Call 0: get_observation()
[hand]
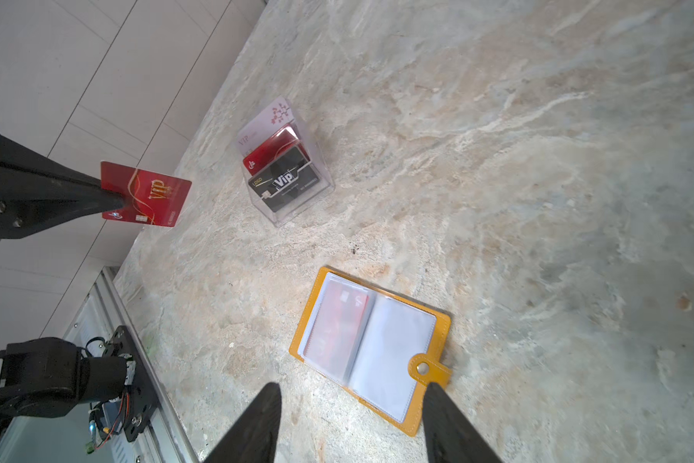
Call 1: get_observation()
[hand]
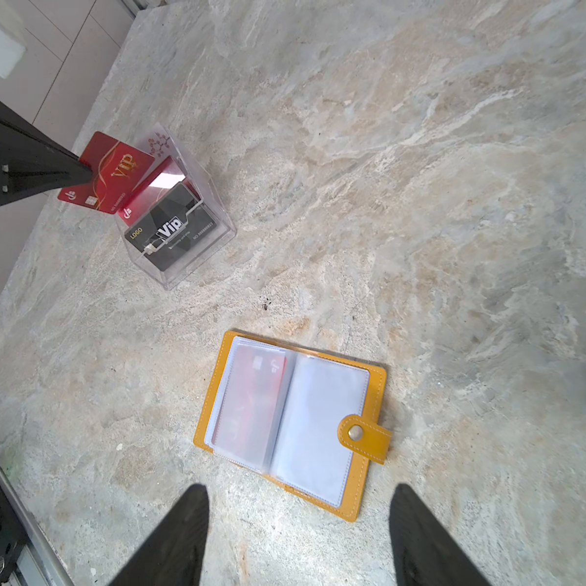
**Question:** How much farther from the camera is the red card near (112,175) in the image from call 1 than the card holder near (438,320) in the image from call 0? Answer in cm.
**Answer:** 6.7 cm

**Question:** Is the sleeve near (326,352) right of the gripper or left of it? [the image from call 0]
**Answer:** Left

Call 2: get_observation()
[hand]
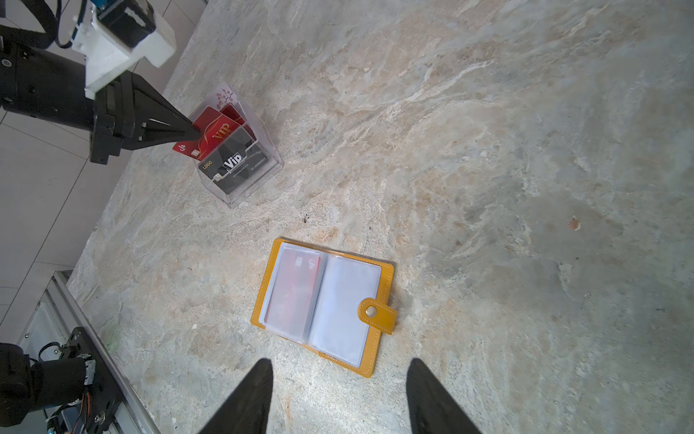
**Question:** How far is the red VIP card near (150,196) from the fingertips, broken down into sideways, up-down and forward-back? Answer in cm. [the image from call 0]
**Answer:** Left by 16.0 cm, up by 2.8 cm, forward by 15.1 cm

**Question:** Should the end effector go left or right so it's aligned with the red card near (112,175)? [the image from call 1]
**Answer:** Left

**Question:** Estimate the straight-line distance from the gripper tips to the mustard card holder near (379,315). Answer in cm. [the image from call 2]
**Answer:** 13.3 cm

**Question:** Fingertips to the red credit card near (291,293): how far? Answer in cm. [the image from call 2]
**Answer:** 19.4 cm

